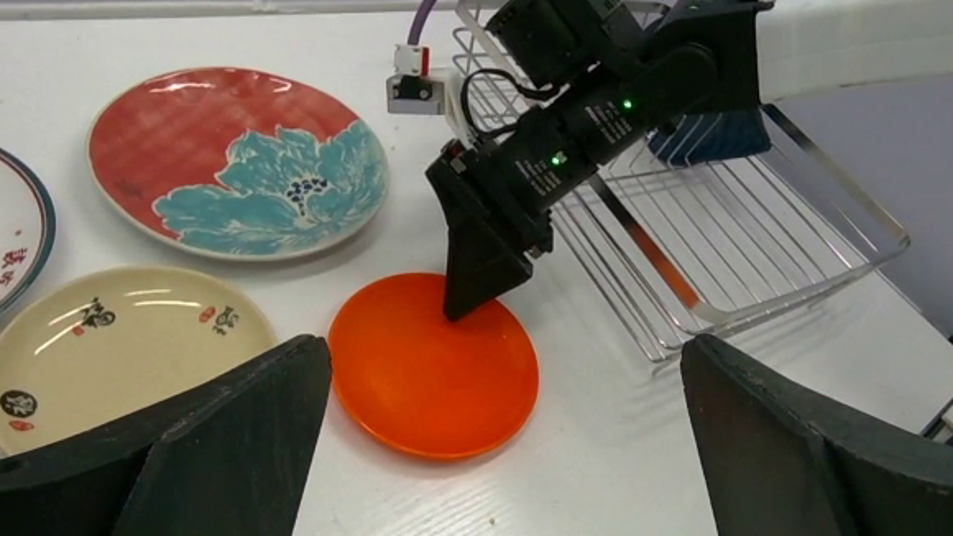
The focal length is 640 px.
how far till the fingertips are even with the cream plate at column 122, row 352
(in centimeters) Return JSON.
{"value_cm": 12.7}

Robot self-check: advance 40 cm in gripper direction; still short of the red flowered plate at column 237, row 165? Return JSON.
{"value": false}

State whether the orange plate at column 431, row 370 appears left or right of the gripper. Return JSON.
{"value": "left"}

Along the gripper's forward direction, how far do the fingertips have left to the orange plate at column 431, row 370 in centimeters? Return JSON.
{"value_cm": 15.2}

